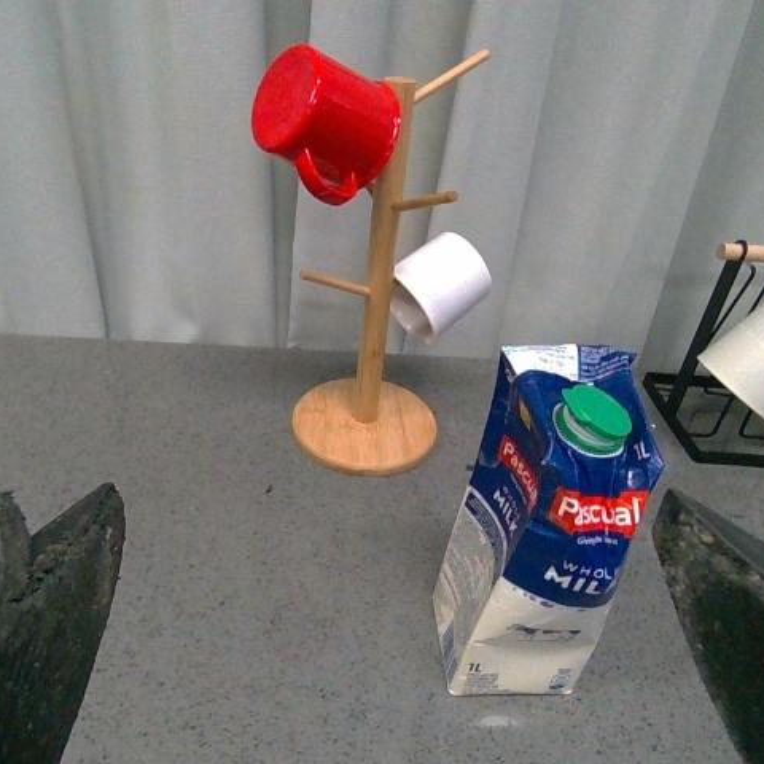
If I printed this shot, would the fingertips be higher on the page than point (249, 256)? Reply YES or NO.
NO.

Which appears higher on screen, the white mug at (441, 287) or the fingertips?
The white mug at (441, 287) is higher in the photo.

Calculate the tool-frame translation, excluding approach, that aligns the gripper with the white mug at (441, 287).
To center the white mug at (441, 287) on the tool axis, the gripper moves 81mm to the right and 109mm down.

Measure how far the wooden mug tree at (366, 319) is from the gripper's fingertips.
The gap between the jaw tips and the wooden mug tree at (366, 319) is about 421mm.

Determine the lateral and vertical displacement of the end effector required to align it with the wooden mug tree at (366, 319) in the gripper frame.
The alignment correction needed for the wooden mug tree at (366, 319) in gripper coordinates is 24mm to the right and 139mm down.

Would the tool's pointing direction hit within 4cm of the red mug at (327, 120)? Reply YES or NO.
YES

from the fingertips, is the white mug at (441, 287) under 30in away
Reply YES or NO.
YES

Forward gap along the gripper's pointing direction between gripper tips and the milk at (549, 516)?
To be level with the milk at (549, 516), the gripper must still advance 136mm.

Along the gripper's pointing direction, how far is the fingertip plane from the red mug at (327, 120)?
The red mug at (327, 120) lies ahead of the gripper tips, along the gripper axis, by 324mm.

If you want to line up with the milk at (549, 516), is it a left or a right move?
For alignment with the milk at (549, 516), the direction of travel is right.

